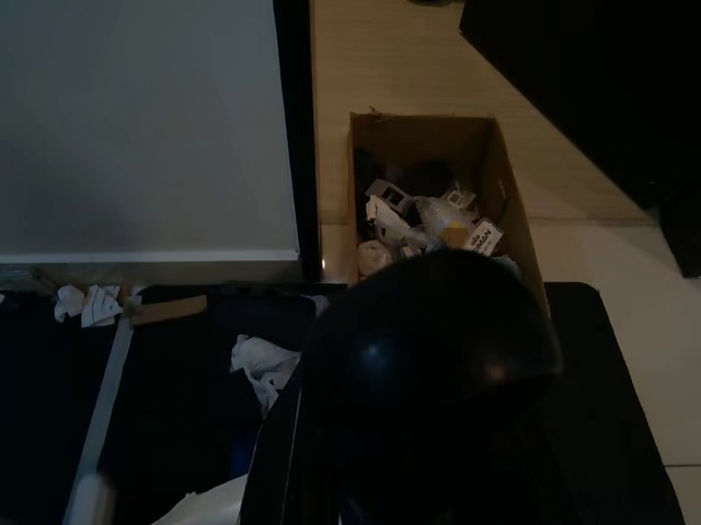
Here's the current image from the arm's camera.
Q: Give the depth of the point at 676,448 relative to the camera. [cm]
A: 68.7 centimetres, roughly.
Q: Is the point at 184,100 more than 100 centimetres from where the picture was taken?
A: Nope.
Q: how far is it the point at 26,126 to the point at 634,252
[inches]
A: approx 41.1 inches
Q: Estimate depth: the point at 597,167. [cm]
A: That's 101.9 centimetres.
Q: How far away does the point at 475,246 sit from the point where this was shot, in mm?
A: The point at 475,246 sits about 720 millimetres away.
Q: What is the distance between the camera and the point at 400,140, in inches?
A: Somewhere near 33.5 inches.
